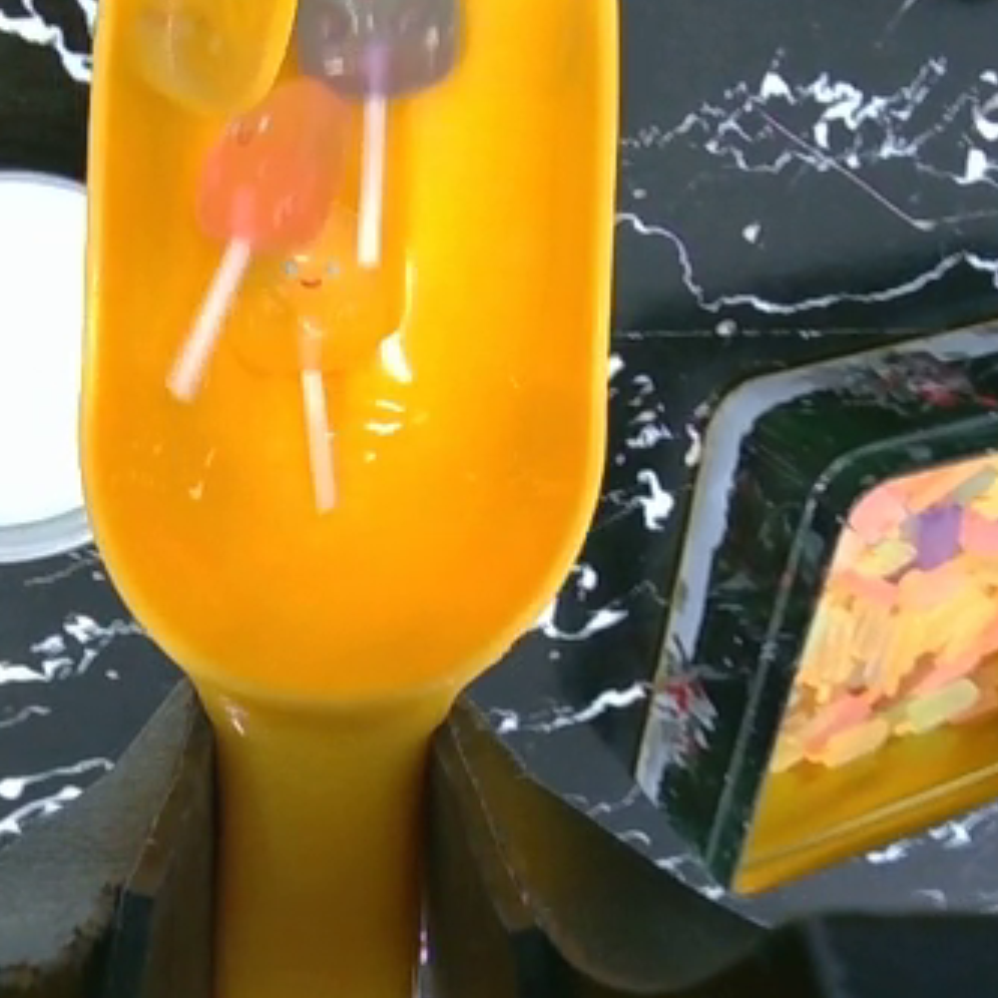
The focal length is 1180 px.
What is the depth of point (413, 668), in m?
0.121
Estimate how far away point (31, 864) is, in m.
0.087
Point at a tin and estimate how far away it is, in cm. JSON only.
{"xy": [954, 608], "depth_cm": 41.6}
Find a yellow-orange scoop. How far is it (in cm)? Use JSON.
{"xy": [344, 380], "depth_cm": 12.6}
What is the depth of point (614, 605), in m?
0.365
